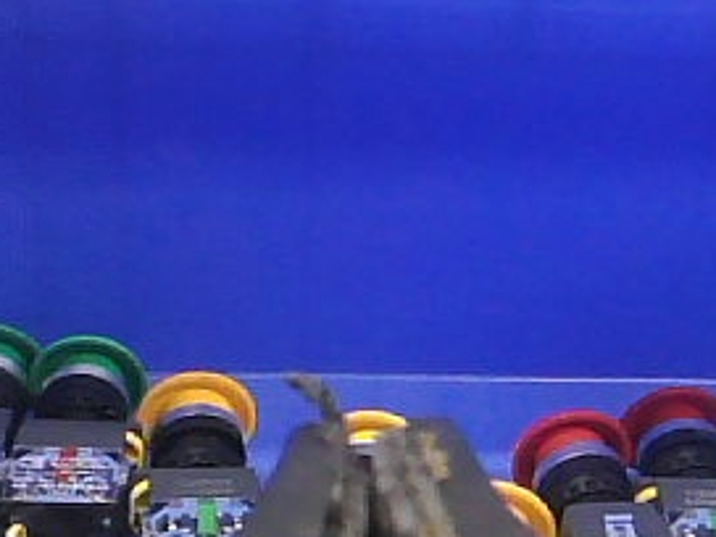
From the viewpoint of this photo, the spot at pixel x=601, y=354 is 48.2 cm away.
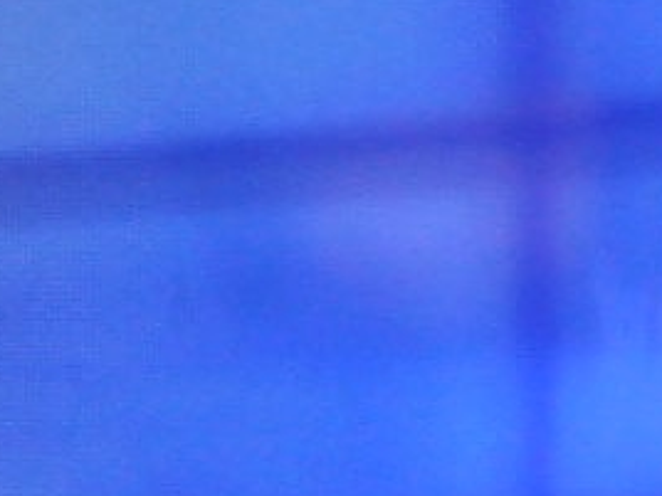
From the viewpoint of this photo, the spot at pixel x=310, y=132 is 8.3 cm away.
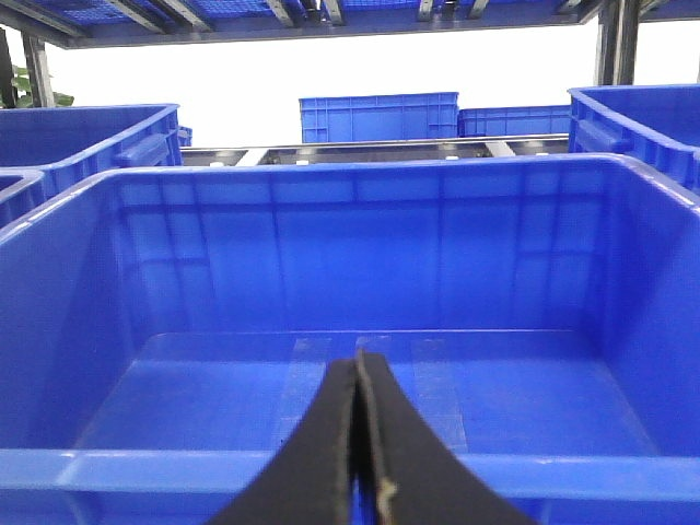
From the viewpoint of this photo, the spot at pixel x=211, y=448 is 38.3 cm away.
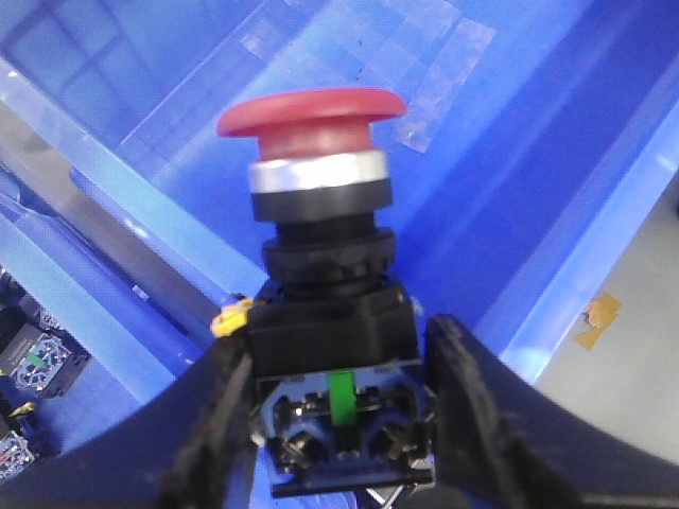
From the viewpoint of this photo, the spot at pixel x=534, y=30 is 42.9 cm away.
